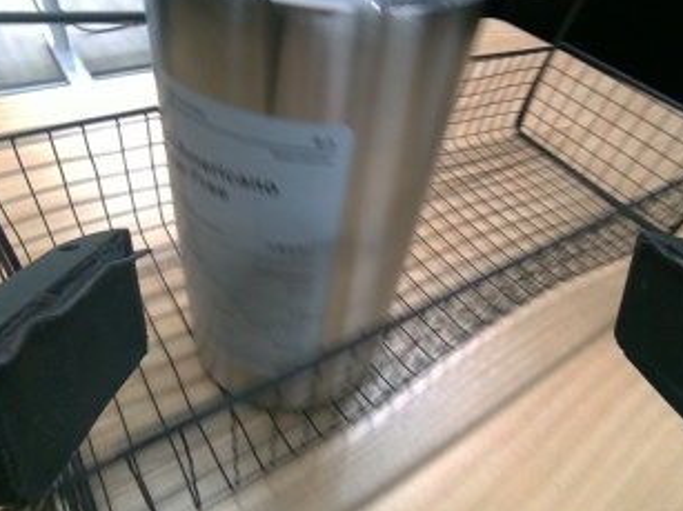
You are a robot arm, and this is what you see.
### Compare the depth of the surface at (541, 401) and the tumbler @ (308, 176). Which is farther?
Comparing the tumbler @ (308, 176) and the surface at (541, 401), the more distant object is the surface at (541, 401).

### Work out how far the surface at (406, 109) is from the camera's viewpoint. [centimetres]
From where the picture was taken, the surface at (406, 109) is about 11.3 cm away.

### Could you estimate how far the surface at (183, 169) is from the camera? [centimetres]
Seen from the camera, the surface at (183, 169) lies at a depth of 13.1 cm.

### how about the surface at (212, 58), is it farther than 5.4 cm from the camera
Yes.

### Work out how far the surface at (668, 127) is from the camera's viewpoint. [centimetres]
The estimated depth of the surface at (668, 127) from the camera is 44.6 cm.

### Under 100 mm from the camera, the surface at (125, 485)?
No.

